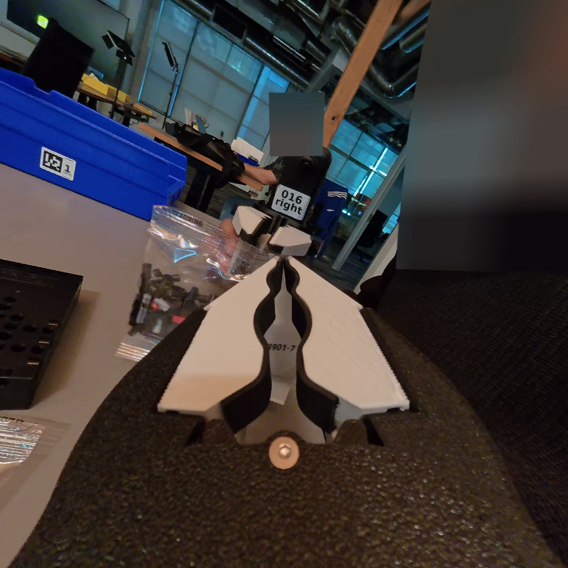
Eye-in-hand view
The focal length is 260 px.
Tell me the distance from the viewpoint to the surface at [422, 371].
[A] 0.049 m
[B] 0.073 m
[B] 0.073 m
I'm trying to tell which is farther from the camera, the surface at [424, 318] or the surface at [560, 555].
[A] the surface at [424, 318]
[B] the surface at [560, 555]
[A] the surface at [424, 318]
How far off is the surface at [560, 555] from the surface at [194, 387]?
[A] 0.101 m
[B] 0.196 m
[B] 0.196 m
